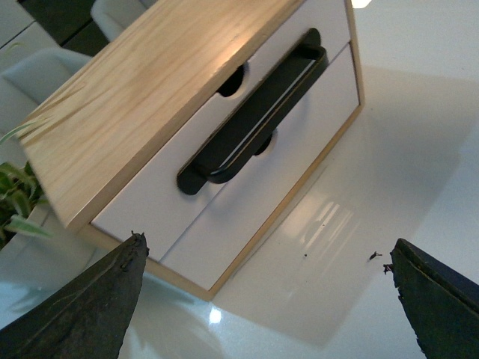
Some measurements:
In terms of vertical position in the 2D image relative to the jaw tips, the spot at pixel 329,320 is further down.
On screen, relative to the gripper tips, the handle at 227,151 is higher.
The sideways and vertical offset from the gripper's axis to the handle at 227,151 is 0.02 metres to the left and 0.03 metres down.
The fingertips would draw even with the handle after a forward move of 0.14 metres.
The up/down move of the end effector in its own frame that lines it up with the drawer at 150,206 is 0.06 metres down.
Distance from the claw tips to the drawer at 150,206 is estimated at 0.16 metres.
